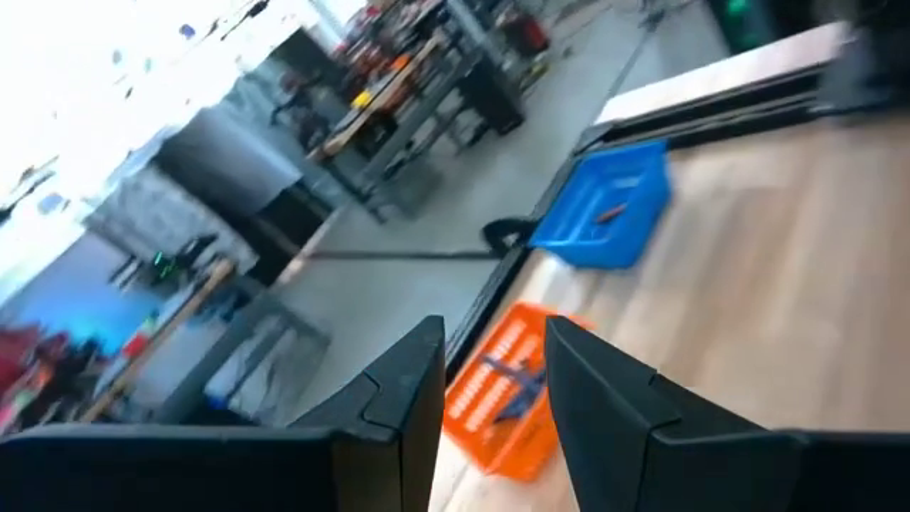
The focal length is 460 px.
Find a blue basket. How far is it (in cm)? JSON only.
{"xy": [620, 177], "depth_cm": 57.7}
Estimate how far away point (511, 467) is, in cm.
37.4
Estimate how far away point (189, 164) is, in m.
3.971
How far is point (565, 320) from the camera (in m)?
0.102
